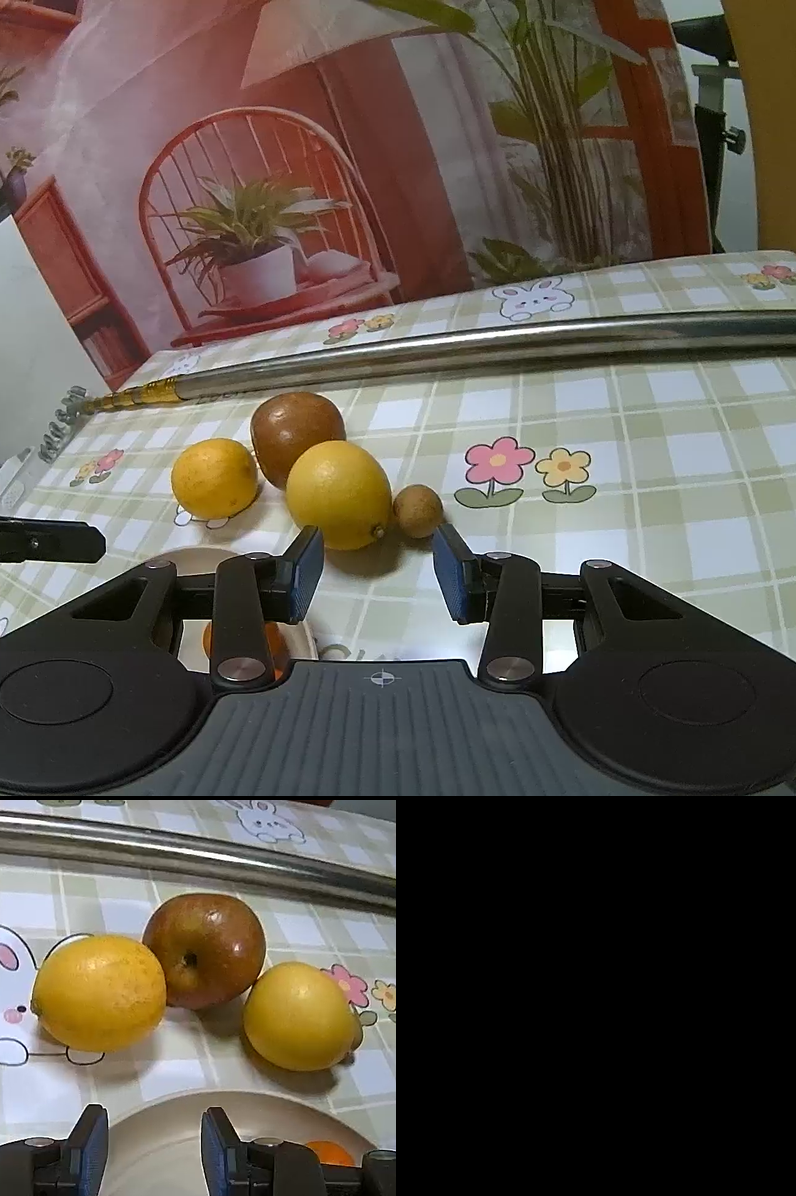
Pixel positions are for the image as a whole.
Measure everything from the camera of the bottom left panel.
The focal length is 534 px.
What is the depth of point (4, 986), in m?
0.276
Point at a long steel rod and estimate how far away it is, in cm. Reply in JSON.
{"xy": [132, 845], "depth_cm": 35.9}
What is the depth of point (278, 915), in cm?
39.1
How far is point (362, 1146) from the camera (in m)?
0.239
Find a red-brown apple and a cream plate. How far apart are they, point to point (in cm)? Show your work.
Red-brown apple: pixel (204, 948), depth ≈ 26.6 cm
Cream plate: pixel (162, 1153), depth ≈ 22.8 cm
Gap in the image plane ≈ 9.6 cm
Depth gap = 26.6 - 22.8 = 3.8 cm
Straight-line distance = √(gap in the image plane² + depth gap²) = √(9.6² + 3.8²) = 10.3 cm
